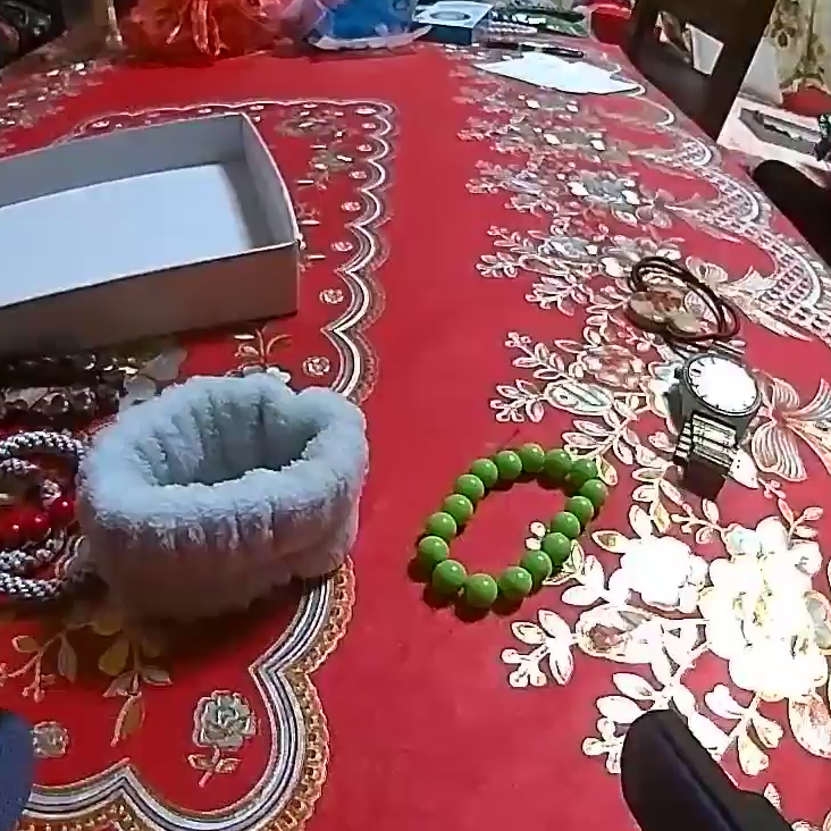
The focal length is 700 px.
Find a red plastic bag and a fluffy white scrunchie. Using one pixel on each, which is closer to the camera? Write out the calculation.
Red plastic bag: at (218, 5), depth ≈ 63.8 cm
Fluffy white scrunchie: at (218, 492), depth ≈ 16.6 cm
Compare the depths: 16.6 < 63.8
Answer: fluffy white scrunchie
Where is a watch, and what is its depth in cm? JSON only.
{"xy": [716, 394], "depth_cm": 23.4}
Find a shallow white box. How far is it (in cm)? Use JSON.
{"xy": [149, 231], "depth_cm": 35.6}
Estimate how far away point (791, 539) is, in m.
0.20
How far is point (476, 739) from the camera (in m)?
0.17
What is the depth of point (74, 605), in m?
0.20
